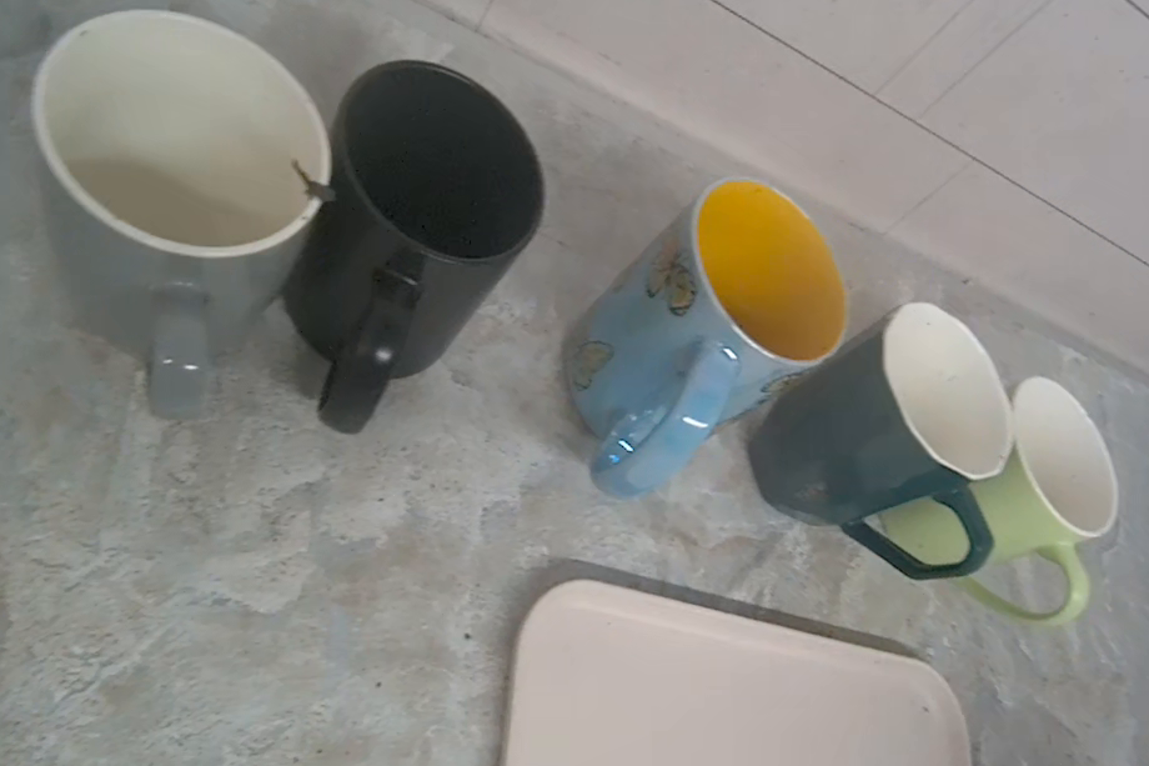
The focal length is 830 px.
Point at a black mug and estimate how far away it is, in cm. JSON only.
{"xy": [395, 315], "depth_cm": 29.2}
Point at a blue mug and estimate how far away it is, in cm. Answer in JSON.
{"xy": [719, 315], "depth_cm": 32.3}
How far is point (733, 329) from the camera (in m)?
0.32
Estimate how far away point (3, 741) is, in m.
0.26
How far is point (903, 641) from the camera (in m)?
0.48
